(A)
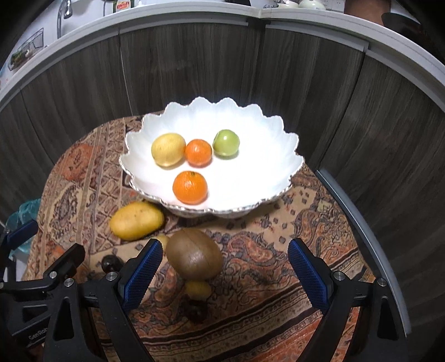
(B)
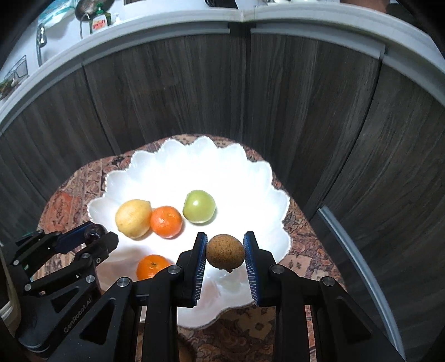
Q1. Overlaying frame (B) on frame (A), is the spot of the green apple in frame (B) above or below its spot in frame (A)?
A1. below

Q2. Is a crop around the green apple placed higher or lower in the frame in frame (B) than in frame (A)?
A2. lower

